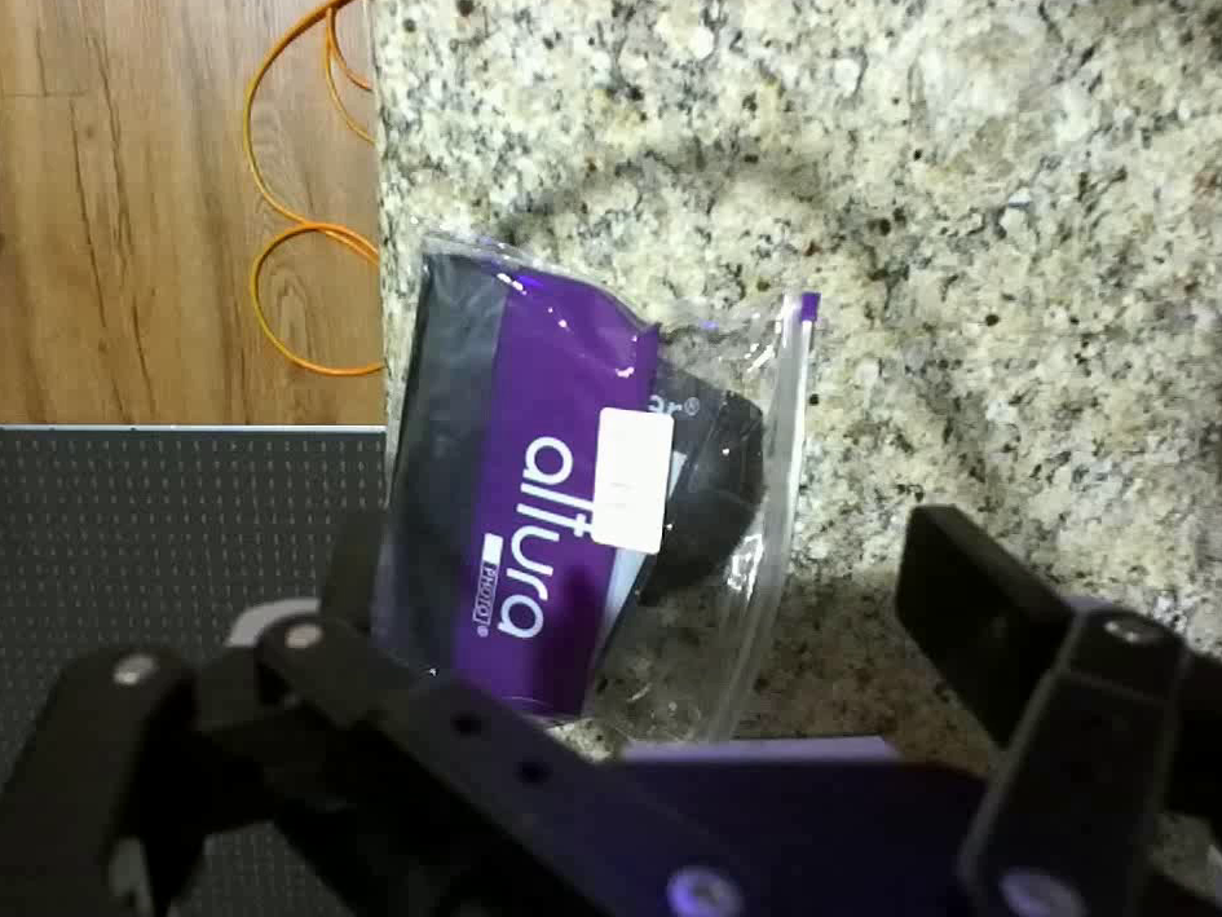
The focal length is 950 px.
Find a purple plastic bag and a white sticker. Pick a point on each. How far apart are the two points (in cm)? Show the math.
Purple plastic bag: pixel (563, 503), depth: about 35.1 cm
White sticker: pixel (634, 481), depth: about 33.9 cm
Difference in the image plane: about 2.6 cm
Depth difference = 35.1 - 33.9 = 1.2 cm
Distance = sqrt(difference in the image plane^2 + depth difference^2) = sqrt(2.6^2 + 1.2^2) = 2.9 cm
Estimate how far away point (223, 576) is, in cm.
134.8
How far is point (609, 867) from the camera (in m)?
0.071
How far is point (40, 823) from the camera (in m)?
0.084
